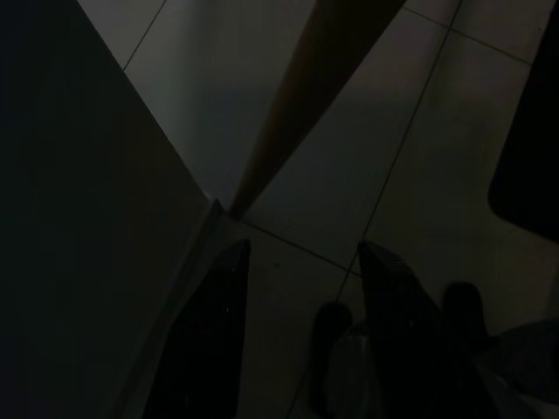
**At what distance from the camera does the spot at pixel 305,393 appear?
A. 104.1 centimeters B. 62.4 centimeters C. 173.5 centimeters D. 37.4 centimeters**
B. 62.4 centimeters

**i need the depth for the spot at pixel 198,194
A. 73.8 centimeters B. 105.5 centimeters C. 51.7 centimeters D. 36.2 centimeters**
C. 51.7 centimeters

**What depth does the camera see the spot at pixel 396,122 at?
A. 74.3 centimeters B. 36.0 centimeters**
A. 74.3 centimeters

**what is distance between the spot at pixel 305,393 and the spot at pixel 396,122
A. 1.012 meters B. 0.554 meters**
B. 0.554 meters

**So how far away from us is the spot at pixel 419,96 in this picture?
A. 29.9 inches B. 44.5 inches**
A. 29.9 inches

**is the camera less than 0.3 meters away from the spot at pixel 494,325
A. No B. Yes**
A. No

